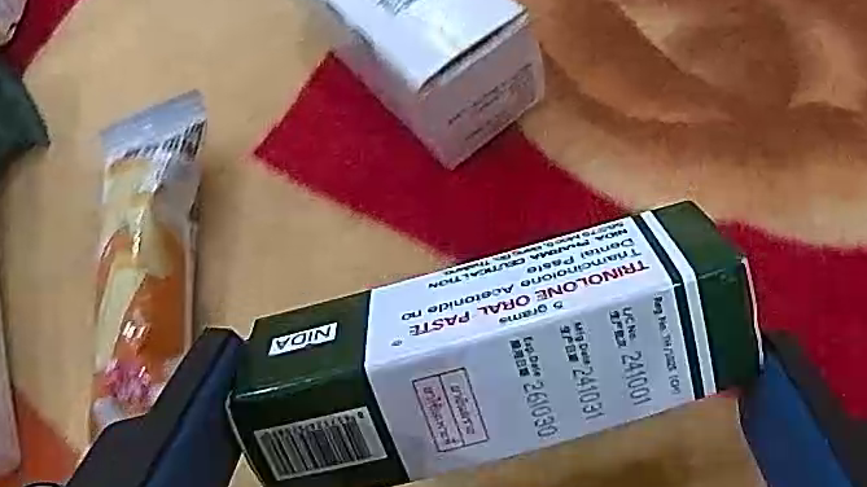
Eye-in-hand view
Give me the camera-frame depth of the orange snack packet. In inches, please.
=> 6.8 inches from the camera.
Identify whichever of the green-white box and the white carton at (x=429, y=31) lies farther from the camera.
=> The more distant is the white carton.
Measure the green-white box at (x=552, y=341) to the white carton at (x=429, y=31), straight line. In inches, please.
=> I'd say 3.0 inches.
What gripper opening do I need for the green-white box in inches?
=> Something like 1.1 inches.
